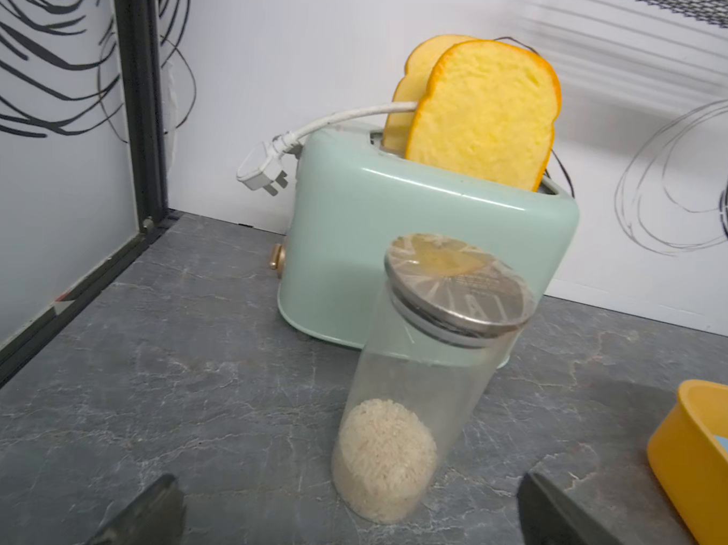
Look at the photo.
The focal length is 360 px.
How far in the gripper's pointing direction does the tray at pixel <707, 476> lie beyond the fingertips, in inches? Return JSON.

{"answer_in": 3.9}

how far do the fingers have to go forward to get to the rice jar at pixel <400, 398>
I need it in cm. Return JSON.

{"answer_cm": 6.4}

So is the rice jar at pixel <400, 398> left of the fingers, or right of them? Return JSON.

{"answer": "right"}

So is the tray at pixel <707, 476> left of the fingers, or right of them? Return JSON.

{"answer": "right"}

